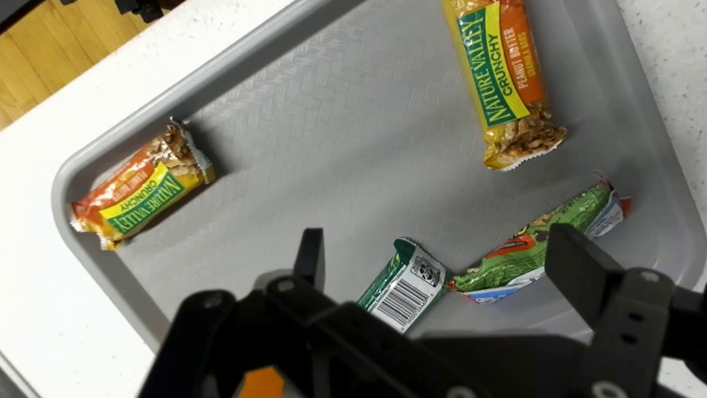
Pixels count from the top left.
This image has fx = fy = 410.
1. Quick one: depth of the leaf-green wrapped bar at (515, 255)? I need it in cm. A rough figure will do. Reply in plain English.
The distance between the lens and the leaf-green wrapped bar at (515, 255) is 27 cm.
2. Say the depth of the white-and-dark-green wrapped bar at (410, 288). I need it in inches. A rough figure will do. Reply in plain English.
From the lens, the white-and-dark-green wrapped bar at (410, 288) is about 12 in away.
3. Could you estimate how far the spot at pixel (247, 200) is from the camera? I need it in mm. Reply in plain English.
The range from the camera to the spot at pixel (247, 200) is 316 mm.
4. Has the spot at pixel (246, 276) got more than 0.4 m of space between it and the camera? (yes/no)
No
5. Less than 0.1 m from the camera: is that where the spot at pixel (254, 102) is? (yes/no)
No
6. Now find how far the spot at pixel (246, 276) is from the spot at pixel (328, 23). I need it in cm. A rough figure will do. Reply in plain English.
The 3D distance between the spot at pixel (328, 23) and the spot at pixel (246, 276) comes to 20 cm.
